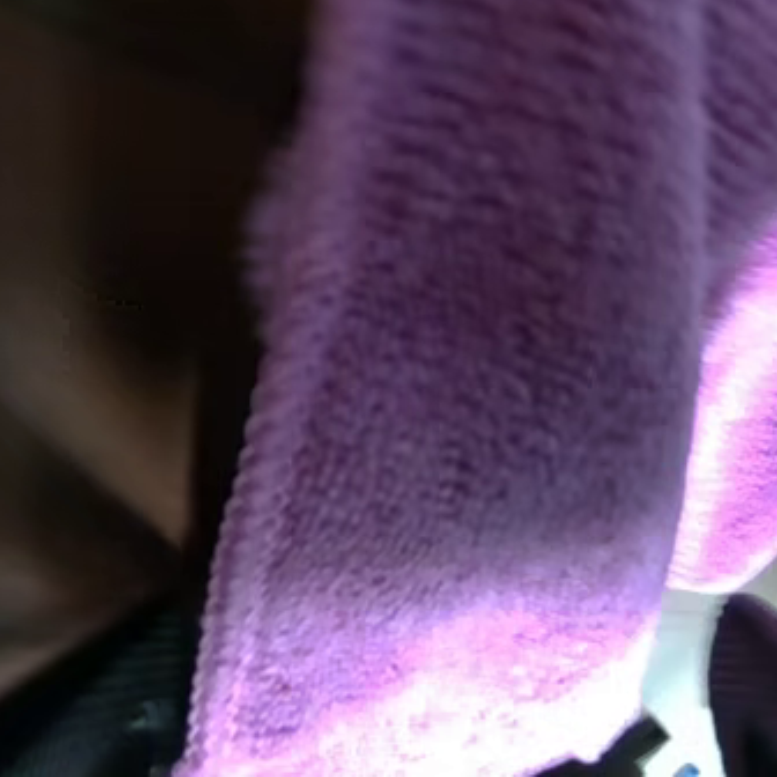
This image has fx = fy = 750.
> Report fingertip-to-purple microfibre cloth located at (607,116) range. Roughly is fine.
3 inches
